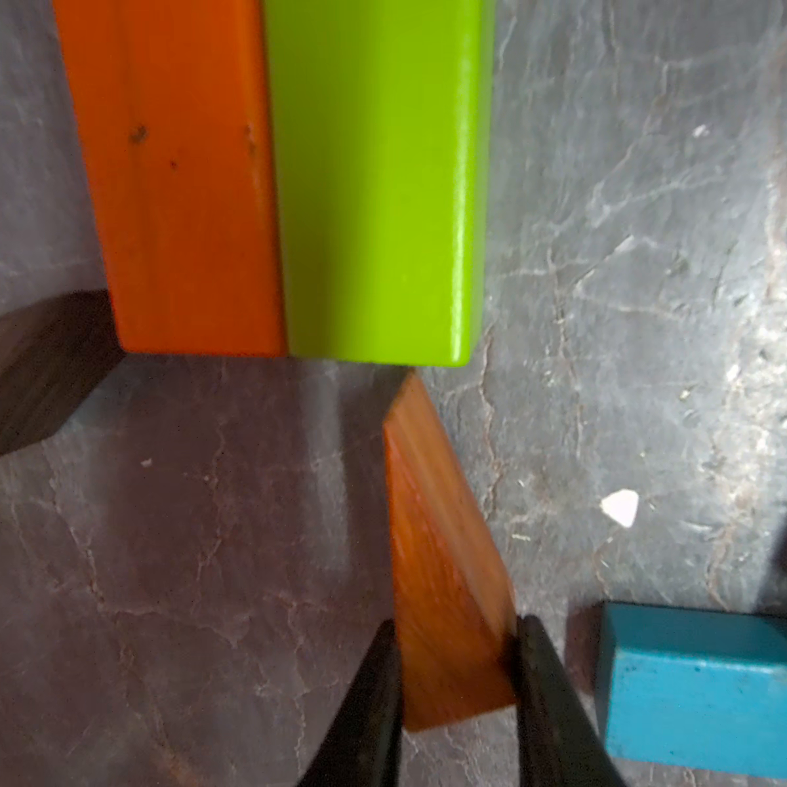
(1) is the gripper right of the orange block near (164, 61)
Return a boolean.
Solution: true
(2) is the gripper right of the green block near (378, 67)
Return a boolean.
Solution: true
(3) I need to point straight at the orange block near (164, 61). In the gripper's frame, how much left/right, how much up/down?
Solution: 0.042 m to the left, 0.099 m up
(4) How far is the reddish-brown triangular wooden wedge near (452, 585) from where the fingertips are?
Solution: 0.026 m
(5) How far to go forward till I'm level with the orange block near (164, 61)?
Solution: 0.013 m
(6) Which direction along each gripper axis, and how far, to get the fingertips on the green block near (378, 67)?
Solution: 0.011 m to the left, 0.098 m up, 0.009 m forward
